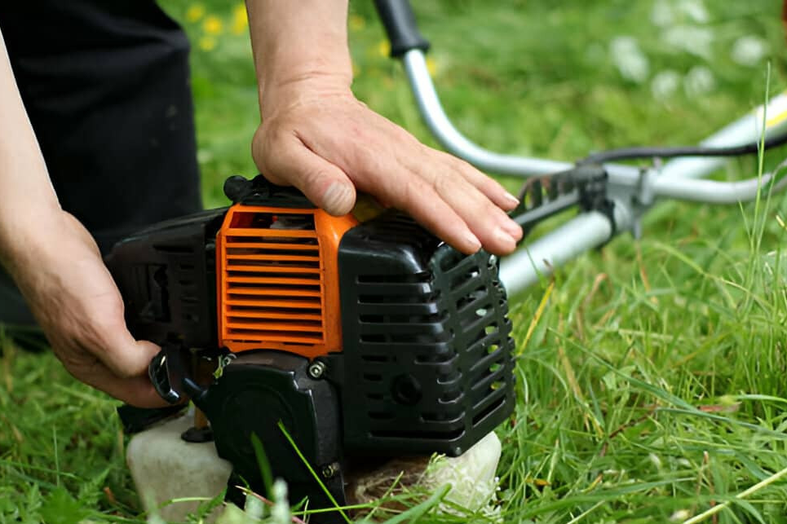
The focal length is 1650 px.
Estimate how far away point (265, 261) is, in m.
0.94
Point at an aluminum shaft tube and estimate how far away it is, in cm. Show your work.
Position in the image: (553, 251)
Edges: (501, 281), (608, 219)
Apparent size = sqrt((608 - 501)**2 + (281 - 219)**2) = 124 px
Real size ~ 9.4 cm
Distance from the camera = focal length * real size / apparent size = 1650 * 9.4 / 124 = 125.1 cm
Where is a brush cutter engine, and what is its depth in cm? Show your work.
Position in the image: (318, 338)
Edges: (117, 284), (513, 386)
Apparent size = sqrt((513 - 117)**2 + (386 - 284)**2) = 409 px
Real size ~ 23.3 cm
Distance from the camera = focal length * real size / apparent size = 1650 * 23.3 / 409 = 94.0 cm
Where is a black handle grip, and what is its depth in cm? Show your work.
Position in the image: (174, 377)
Edges: (157, 353), (200, 407)
Apparent size = sqrt((200 - 157)**2 + (407 - 353)**2) = 69 px
Real size ~ 4.2 cm
Distance from the camera = focal length * real size / apparent size = 1650 * 4.2 / 69 = 100.4 cm
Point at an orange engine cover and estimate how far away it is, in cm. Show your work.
Position in the image: (280, 280)
Edges: (276, 209), (283, 350)
Apparent size = sqrt((283 - 276)**2 + (350 - 209)**2) = 141 px
Real size ~ 8.1 cm
Distance from the camera = focal length * real size / apparent size = 1650 * 8.1 / 141 = 94.8 cm
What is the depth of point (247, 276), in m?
0.95
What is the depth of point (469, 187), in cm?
94.4
